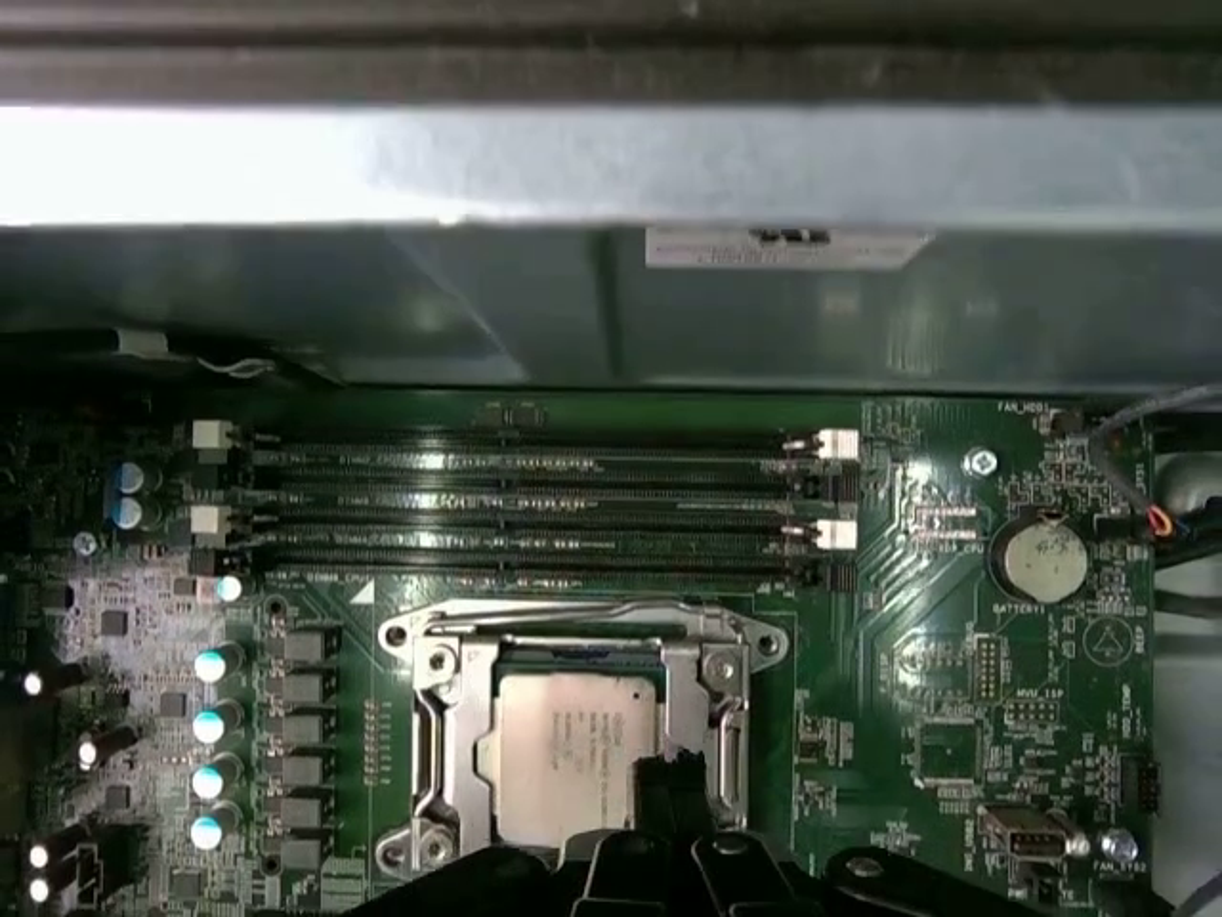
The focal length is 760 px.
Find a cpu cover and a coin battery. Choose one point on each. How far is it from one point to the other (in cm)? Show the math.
Cpu cover: at (443, 734), depth: about 18.7 cm
Coin battery: at (1045, 558), depth: about 18.2 cm
Gap in the image plane: about 15.3 cm
Depth gap = 18.7 - 18.2 = 0.5 cm
Total distance = sqrt(gap in the image plane^2 + depth gap^2) = sqrt(15.3^2 + 0.5^2) = 15.3 cm
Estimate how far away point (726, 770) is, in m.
0.183
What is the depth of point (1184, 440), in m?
0.203
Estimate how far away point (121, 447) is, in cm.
19.6
